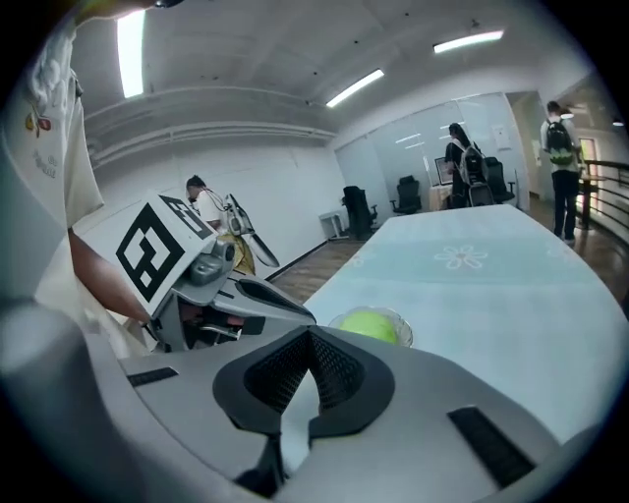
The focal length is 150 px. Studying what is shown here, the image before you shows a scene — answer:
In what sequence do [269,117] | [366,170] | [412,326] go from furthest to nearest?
[366,170] > [269,117] > [412,326]

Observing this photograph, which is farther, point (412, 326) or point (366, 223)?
point (366, 223)

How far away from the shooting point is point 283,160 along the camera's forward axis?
9.545 feet

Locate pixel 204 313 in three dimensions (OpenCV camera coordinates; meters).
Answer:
(-0.101, 0.057, 0.114)

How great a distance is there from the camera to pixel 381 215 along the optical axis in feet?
11.695

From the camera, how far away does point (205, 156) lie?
6.453ft

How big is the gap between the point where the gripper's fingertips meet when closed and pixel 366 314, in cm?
16.0

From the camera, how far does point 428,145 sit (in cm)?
223.7

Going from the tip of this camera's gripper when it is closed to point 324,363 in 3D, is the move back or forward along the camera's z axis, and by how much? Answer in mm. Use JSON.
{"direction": "back", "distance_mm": 22}

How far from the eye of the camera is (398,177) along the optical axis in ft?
9.646

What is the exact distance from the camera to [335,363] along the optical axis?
0.255ft

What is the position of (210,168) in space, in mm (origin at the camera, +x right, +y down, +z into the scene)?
(-1759, -1425, 2044)

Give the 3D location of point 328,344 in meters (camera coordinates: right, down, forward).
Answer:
(0.009, 0.057, 0.083)

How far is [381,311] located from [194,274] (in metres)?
0.299

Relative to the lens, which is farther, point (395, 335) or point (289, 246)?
point (289, 246)

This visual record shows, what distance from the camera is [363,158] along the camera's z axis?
3293mm

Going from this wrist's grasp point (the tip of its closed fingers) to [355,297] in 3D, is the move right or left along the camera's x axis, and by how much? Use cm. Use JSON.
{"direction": "right", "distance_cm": 11.4}

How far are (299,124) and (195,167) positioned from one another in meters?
2.457

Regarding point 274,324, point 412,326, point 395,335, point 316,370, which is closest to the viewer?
point 316,370

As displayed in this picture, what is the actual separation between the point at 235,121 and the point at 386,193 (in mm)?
3443

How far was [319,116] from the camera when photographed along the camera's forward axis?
311.0 centimetres

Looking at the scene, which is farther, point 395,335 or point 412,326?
point 412,326

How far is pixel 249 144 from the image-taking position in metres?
2.435

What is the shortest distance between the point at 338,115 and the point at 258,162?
2.548 meters

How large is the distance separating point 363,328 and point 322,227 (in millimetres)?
3455

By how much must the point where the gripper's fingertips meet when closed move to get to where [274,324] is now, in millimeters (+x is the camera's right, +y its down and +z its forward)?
(-29, 14, 20)

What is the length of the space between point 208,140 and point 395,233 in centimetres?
323.0
